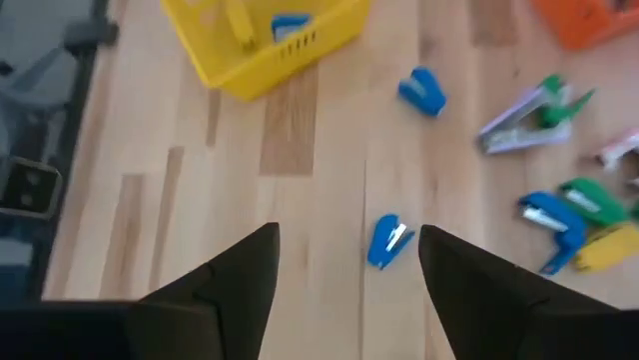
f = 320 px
delta depth the surface at 397,88 vs the surface at 410,273? Report lengths in mm. Roughly is fine.
Answer: 36
The surface at 565,192 and the surface at 81,322: which is further from the camera?
Answer: surface at 565,192
distance camera the surface at 448,113
Report lengths in mm. Roughly is fine.
Answer: 263
What depth does the camera see the surface at 259,181 at? Report lengths in mm. Roughly is fine.
Answer: 274
How far away does the surface at 362,32 sit from the point where this was shot? Report lengths in mm. Roughly is fine.
Answer: 293
In the actual world, the surface at 362,32 is how far from the surface at 397,88? Report lengths in mm. Roughly is fine.
Answer: 65
Next, the distance between the surface at 81,322 and the surface at 259,181. Report lengths in mm. Roughly is fine.
Answer: 241
